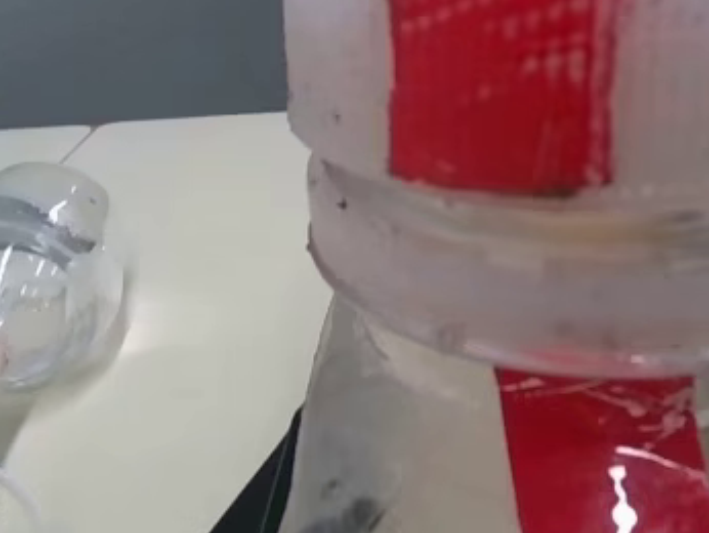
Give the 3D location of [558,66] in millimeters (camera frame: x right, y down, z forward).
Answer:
(14, -14, 56)

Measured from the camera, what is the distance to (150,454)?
0.279m

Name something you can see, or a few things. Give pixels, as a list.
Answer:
- wine glass (7, 302)

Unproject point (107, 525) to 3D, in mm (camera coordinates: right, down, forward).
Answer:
(-74, 79, 252)

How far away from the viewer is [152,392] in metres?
0.309

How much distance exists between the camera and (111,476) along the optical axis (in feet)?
0.890

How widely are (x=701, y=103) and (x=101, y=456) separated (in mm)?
262

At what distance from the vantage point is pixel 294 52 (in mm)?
64

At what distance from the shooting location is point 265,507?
0.230 ft

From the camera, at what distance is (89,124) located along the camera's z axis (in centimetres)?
69.3

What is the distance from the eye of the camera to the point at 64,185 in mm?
329

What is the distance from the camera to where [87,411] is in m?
0.304
